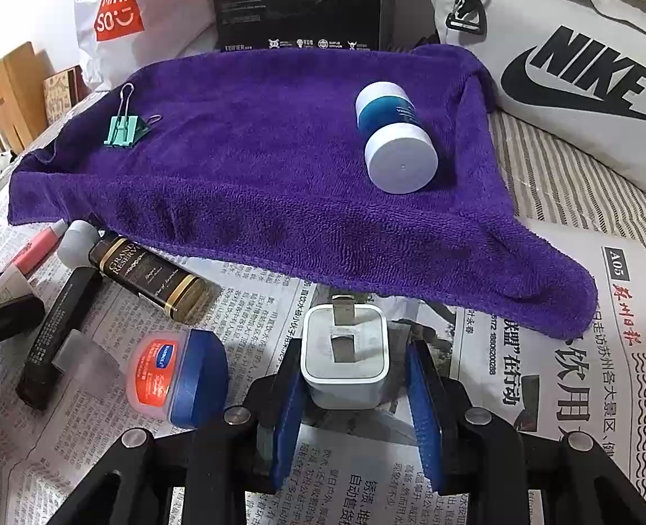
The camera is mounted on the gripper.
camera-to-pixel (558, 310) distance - 11cm.
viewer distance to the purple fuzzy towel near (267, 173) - 20cm.
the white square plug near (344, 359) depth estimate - 10cm.
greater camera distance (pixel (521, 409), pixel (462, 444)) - Pixel (521, 409).
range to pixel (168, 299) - 14cm.
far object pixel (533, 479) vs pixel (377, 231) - Pixel (377, 231).
